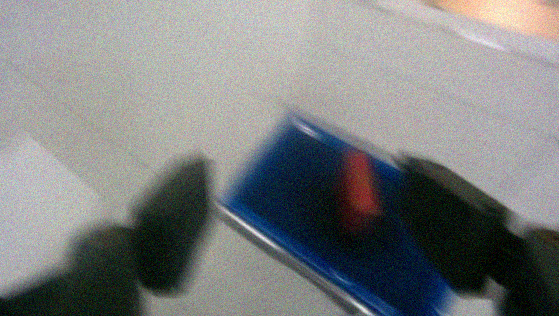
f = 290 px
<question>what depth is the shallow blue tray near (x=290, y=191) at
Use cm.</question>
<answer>18.0</answer>
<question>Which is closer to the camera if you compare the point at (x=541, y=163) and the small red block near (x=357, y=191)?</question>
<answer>small red block near (x=357, y=191)</answer>
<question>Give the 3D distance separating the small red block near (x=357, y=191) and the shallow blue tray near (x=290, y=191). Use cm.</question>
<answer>5.7</answer>
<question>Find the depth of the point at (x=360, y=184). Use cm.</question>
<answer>13.3</answer>
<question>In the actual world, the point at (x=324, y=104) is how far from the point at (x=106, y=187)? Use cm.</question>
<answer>17.7</answer>
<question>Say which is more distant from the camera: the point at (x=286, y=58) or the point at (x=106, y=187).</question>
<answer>point at (x=286, y=58)</answer>
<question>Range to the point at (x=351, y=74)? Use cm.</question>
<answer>25.0</answer>
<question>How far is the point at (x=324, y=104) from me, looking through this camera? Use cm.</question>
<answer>23.4</answer>
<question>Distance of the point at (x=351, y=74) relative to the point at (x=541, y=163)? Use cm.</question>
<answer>15.2</answer>
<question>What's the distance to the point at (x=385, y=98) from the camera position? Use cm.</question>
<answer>23.5</answer>
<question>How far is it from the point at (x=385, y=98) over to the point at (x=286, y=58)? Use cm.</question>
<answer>9.6</answer>
